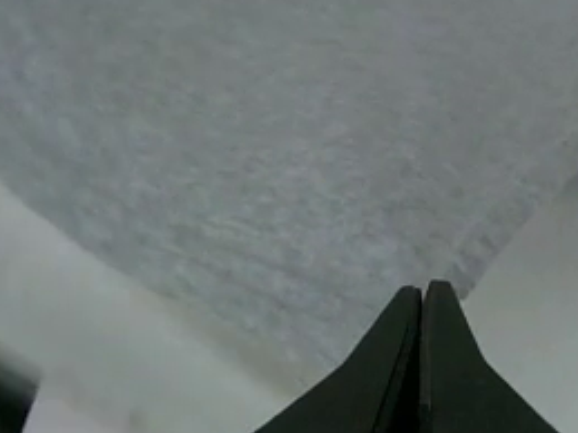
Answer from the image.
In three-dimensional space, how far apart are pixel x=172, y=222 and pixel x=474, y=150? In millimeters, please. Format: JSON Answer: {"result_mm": 122}
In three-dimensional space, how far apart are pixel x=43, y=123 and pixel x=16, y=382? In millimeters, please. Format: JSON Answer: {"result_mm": 193}
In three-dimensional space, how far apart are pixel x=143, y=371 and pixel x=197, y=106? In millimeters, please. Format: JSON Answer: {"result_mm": 164}
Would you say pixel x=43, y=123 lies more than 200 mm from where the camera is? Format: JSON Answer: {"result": true}
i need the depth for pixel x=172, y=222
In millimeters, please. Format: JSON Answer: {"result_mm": 362}
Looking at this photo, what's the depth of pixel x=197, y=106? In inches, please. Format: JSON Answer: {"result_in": 14.7}
